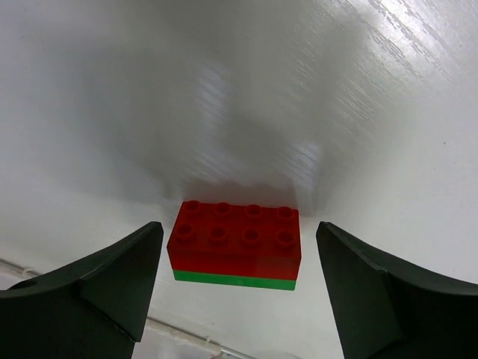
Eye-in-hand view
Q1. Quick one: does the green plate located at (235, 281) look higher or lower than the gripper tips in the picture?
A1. In the picture, the green plate located at (235, 281) appears lower than the gripper tips.

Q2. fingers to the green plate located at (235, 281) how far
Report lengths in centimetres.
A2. About 2.8 cm straight-line.

